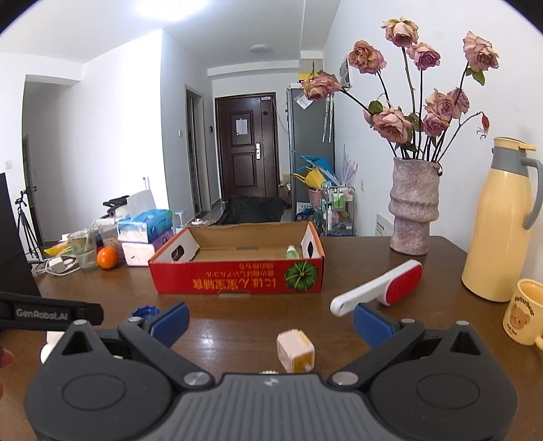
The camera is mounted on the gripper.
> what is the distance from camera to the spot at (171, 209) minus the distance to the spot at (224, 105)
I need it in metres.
-1.4 meters
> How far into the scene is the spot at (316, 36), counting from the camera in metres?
2.4 meters
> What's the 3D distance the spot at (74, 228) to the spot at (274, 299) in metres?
4.0 meters
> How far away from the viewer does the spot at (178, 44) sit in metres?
2.5 meters
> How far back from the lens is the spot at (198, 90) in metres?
3.5 meters
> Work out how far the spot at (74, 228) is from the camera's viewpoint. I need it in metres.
3.0 meters
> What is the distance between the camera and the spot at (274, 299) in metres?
0.4 meters
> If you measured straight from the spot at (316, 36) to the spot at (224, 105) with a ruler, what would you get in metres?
2.4 meters
